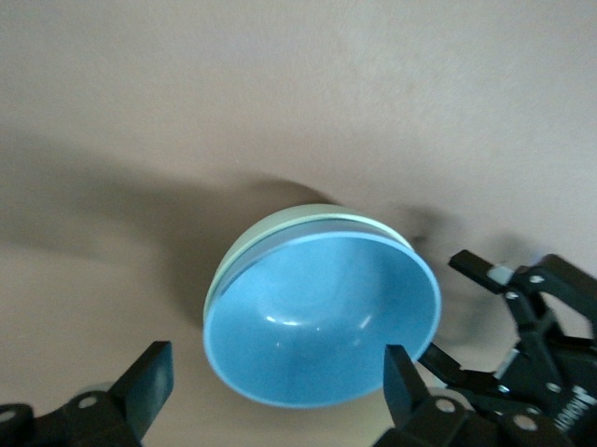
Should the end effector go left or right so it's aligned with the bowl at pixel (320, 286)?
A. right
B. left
A
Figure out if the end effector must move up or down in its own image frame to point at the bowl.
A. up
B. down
A
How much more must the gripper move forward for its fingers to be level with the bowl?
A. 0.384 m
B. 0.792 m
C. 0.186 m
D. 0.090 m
D
